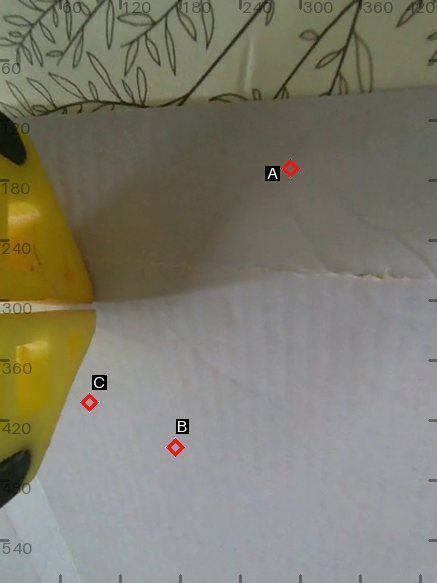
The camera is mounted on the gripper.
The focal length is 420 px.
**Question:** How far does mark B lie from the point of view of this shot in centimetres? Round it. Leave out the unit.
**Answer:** 12

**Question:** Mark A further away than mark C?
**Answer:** no

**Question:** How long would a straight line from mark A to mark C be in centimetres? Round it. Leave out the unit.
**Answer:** 9

